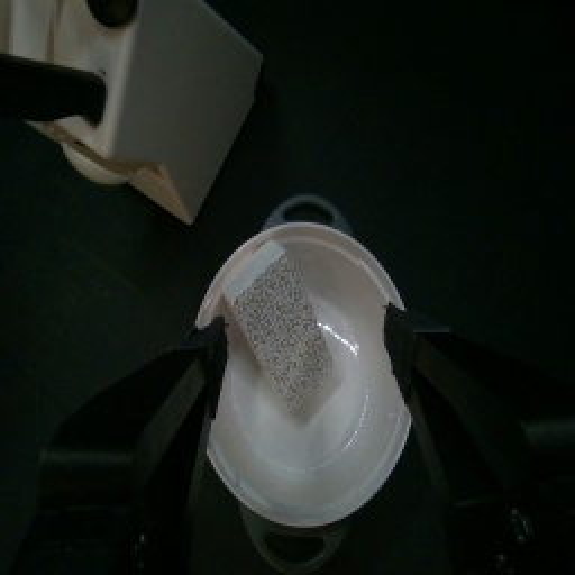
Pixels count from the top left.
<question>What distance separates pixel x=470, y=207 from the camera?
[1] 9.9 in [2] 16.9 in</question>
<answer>[1] 9.9 in</answer>
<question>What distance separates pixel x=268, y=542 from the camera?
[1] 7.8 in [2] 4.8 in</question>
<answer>[1] 7.8 in</answer>
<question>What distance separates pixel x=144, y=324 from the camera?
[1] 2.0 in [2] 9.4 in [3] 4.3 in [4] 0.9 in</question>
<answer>[2] 9.4 in</answer>
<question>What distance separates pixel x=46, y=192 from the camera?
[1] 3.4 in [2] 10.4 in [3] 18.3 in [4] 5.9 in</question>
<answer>[2] 10.4 in</answer>
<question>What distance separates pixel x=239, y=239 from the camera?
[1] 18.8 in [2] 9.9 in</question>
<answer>[2] 9.9 in</answer>
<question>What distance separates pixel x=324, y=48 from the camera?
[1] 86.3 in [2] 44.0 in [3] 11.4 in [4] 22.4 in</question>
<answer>[3] 11.4 in</answer>
